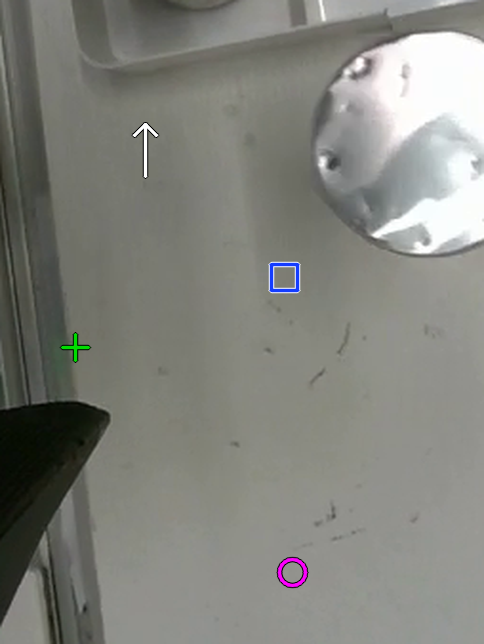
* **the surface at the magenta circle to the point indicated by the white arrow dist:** 23.0 centimeters
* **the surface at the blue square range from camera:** 35.3 centimeters
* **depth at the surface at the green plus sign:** 38.9 centimeters
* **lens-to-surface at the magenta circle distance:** 38.6 centimeters
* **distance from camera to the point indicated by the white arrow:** 35.2 centimeters
